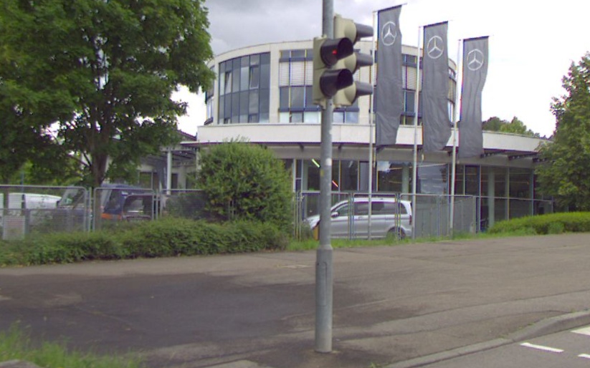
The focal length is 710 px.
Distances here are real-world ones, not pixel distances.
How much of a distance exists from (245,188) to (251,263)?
16.2 feet

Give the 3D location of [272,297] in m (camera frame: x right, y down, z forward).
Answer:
(-0.32, 1.52, 9.87)

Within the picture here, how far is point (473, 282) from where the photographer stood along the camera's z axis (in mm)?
11591

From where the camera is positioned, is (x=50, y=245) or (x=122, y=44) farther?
(x=122, y=44)

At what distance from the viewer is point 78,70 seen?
16.3 m

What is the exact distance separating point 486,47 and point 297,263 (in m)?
16.0

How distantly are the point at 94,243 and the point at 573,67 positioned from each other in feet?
101

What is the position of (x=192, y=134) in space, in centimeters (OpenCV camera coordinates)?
(-610, -277, 4166)

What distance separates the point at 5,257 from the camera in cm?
1377

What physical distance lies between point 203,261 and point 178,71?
20.3 ft

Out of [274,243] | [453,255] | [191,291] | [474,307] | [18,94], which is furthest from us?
[274,243]

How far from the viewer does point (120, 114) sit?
19.4 m

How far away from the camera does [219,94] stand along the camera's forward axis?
180 ft

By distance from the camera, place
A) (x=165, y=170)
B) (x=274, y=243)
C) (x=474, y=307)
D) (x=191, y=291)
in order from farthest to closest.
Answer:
(x=165, y=170) > (x=274, y=243) > (x=191, y=291) > (x=474, y=307)

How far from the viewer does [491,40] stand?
27.3 m

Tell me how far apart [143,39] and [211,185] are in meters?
4.40

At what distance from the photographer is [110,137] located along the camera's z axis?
1981 cm

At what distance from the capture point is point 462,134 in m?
27.9

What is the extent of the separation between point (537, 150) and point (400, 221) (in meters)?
19.1

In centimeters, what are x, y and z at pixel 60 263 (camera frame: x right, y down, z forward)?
(-481, 156, 1425)

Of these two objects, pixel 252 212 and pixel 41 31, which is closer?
pixel 41 31

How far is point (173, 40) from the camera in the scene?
1750cm
